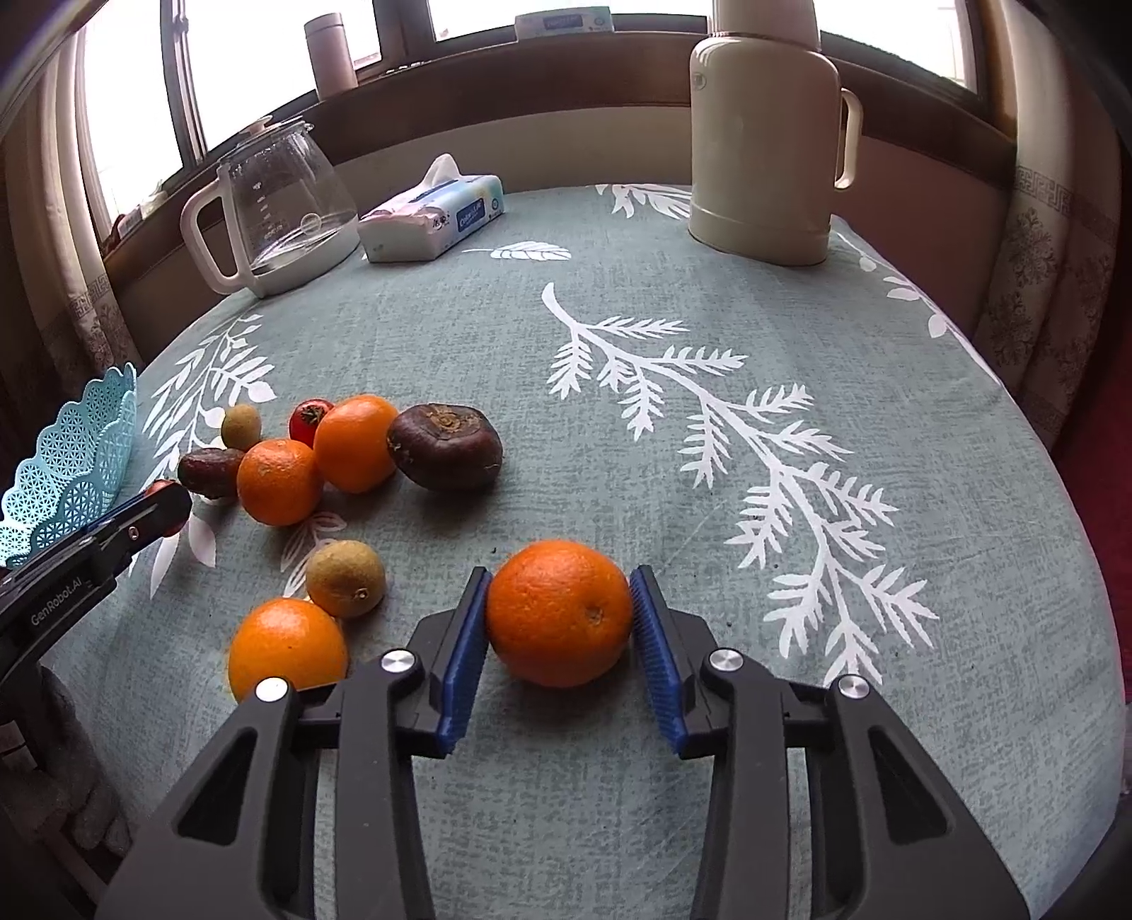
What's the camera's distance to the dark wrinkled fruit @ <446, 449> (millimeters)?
About 147 millimeters

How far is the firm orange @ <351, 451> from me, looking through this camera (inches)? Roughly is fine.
About 6 inches

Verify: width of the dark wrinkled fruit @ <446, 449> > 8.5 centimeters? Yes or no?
No

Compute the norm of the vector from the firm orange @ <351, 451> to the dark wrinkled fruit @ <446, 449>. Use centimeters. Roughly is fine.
About 4 centimeters

